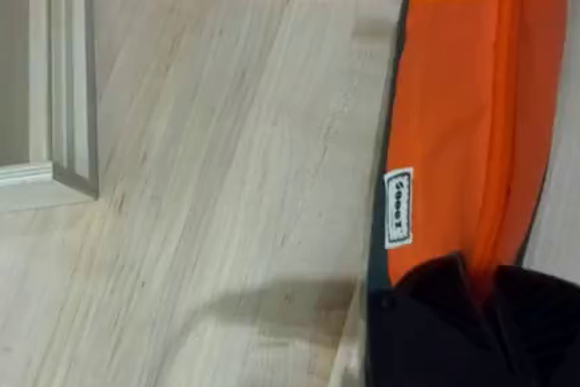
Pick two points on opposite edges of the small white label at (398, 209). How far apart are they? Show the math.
Actual span: about 3.8 cm
Edges: (398, 169), (398, 245)
Span in pixels = 245 - 169 = 76 px
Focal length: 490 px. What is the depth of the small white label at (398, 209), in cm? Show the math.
Distance from the camera = focal length * actual span / span in pixels = 490 * 3.8 / 76 = 24.5 cm
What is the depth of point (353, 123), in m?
0.291
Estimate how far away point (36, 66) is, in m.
0.288
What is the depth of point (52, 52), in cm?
28.9
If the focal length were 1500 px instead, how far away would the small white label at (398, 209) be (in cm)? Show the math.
Distance from the camera = focal length * actual span / span in pixels = 1500 * 3.8 / 76 = 75.0 cm
